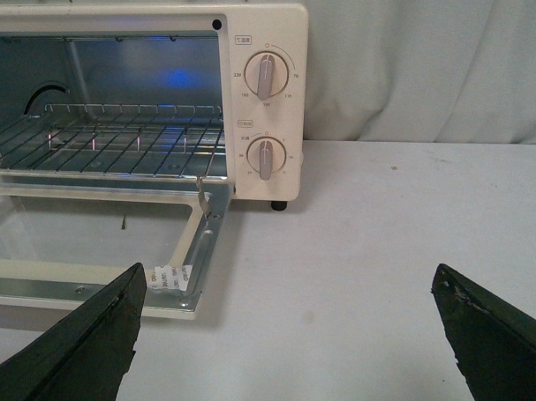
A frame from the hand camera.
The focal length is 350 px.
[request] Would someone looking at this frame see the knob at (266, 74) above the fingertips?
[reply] yes
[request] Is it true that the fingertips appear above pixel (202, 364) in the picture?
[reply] yes
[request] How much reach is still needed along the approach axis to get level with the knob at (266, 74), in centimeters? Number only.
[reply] 21.7
